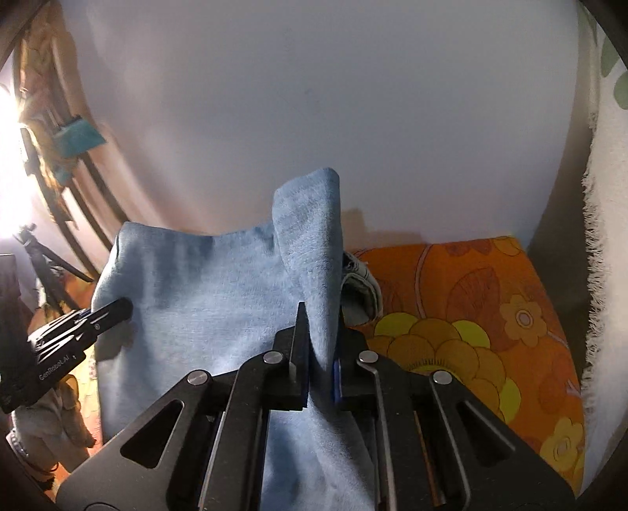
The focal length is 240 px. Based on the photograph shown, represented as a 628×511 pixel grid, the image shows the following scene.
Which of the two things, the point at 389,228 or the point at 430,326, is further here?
the point at 389,228

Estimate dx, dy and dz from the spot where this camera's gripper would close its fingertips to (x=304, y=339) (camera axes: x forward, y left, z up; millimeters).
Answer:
(-38, 5, 1)

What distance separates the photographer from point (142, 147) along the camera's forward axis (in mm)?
172

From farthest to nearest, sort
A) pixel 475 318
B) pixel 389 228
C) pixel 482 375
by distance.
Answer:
1. pixel 389 228
2. pixel 475 318
3. pixel 482 375

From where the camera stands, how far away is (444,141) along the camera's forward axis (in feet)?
0.541

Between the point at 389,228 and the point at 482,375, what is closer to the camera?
the point at 482,375

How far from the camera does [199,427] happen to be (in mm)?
50

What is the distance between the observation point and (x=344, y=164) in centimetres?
19.0

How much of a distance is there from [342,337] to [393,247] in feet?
0.606

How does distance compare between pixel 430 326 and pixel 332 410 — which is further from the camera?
pixel 430 326

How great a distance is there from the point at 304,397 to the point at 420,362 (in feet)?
0.452

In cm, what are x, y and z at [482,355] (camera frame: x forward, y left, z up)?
(15.2, -14.2, -8.9)

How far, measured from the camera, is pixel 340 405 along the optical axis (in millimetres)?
66

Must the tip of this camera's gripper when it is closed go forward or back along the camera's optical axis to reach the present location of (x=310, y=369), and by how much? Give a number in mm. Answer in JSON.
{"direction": "back", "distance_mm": 43}

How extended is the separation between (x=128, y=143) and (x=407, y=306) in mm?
311

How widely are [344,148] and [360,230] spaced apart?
8.9 centimetres

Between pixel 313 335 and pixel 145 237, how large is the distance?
0.183 meters

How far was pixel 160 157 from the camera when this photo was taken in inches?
7.16

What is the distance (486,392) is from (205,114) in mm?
316

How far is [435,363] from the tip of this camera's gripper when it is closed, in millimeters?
115

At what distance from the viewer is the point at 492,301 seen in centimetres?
18.4

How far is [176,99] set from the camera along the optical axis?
0.475ft

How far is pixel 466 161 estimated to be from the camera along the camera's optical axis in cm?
17.4

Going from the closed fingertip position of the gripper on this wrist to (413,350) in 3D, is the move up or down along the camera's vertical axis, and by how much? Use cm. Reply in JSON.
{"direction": "down", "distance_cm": 4.6}

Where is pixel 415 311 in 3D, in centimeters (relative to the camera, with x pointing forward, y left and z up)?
(19.8, -9.1, -5.6)

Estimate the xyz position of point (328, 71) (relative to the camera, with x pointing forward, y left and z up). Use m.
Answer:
(0.135, -0.010, 0.124)

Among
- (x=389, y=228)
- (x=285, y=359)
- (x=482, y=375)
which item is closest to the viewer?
(x=285, y=359)
